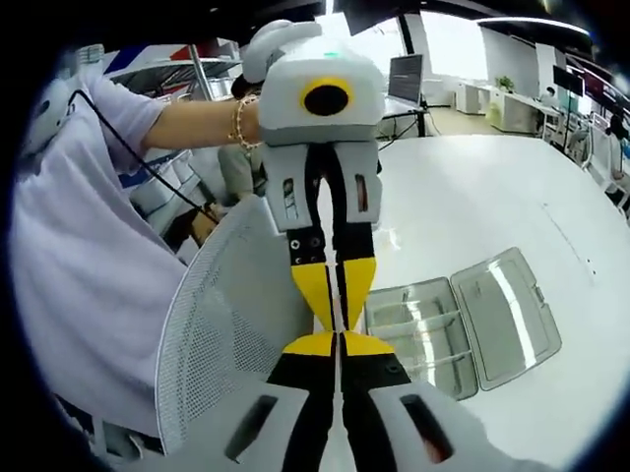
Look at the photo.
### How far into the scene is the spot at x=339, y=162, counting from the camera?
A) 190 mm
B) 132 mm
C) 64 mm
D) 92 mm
B

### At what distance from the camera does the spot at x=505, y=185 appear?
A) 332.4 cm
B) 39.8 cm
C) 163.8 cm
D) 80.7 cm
B

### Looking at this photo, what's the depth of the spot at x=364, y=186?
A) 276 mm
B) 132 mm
B

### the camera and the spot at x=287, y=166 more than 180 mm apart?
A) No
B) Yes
A

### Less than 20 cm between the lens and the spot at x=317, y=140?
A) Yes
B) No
A

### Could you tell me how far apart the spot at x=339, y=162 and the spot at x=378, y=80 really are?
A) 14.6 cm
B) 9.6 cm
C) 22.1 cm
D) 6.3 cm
D

